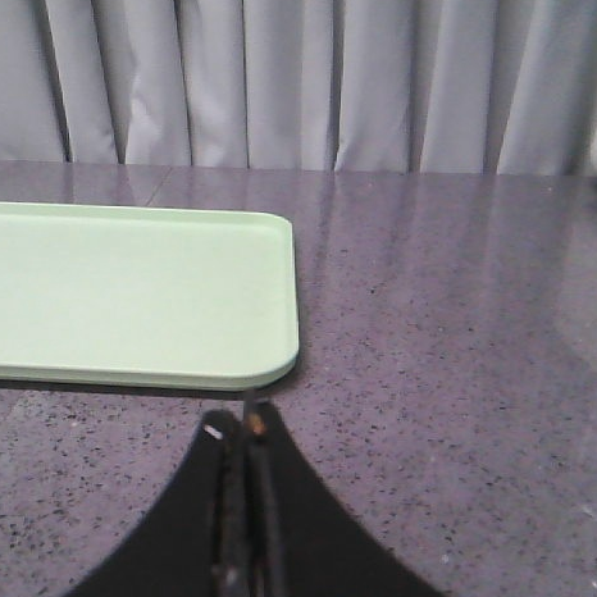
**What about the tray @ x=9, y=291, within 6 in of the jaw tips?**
No.

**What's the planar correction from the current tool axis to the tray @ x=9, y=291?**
5.7 in left and 2.9 in down.

